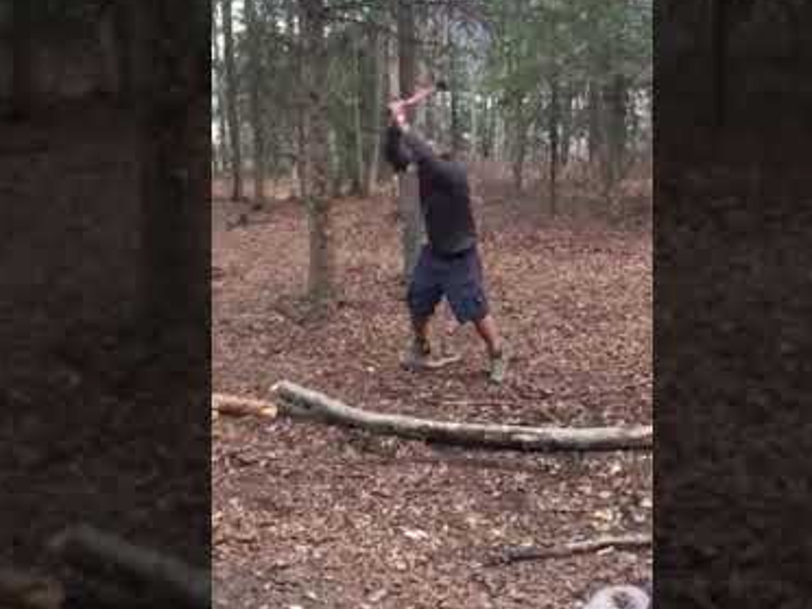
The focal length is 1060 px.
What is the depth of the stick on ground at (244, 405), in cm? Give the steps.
Edge pixels: (211, 402), (277, 411)
Actual size ~ 35.9 cm
Apparent size = sqrt((277 - 211)**2 + (411 - 402)**2) = 67 px
Depth = focal length * actual size / apparent size = 1060 * 35.9 / 67 = 568.0 cm
